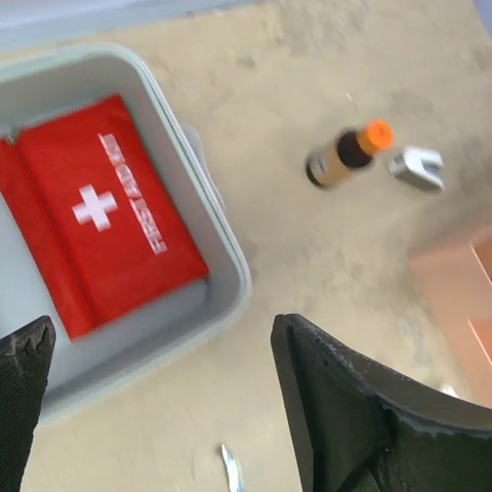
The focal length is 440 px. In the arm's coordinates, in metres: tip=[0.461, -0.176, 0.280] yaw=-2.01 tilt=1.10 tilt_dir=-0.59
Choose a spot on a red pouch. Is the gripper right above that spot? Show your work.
Red pouch: at (96, 215)
Spot straight below the gripper: (102, 346)
Gap right in the picture ≈ -0.013 m
Gap up in the picture ≈ 0.111 m
Picture right, in the arm's axes = (cos(yaw), sin(yaw)) = (cos(-2.01), sin(-2.01)) = (-0.425, -0.905)
Picture up, in the arm's axes = (-sin(yaw), cos(yaw)) = (0.905, -0.425)
Move = gap right · picture right + gap up · picture up = -0.013 · (-0.425, -0.905) + 0.111 · (0.905, -0.425) = (0.106, -0.035) m
Goal = tip + move = (0.461, -0.176) + (0.106, -0.035) = (0.567, -0.211) m
Distance to move = √(0.106² + (-0.035)²) = 0.112 m
Lined up (within 0.02 m)? 0.112 ≥ 0.02, so no
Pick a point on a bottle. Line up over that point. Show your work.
Bottle: at (340, 158)
Spot straight below the gripper: (102, 346)
Gap right in the picture ≈ 0.218 m
Gap up in the picture ≈ 0.184 m
Picture right, in the arm's axes = (cos(yaw), sin(yaw)) = (cos(-2.01), sin(-2.01)) = (-0.425, -0.905)
Picture up, in the arm's axes = (-sin(yaw), cos(yaw)) = (0.905, -0.425)
Move = gap right · picture right + gap up · picture up = 0.218 · (-0.425, -0.905) + 0.184 · (0.905, -0.425) = (0.074, -0.275) m
Goal = tip + move = (0.461, -0.176) + (0.074, -0.275) = (0.535, -0.451) m
Distance to move = √(0.074² + (-0.275)²) = 0.285 m
Lined up to begin with (within 0.02 m)? 0.285 ≥ 0.02, so no
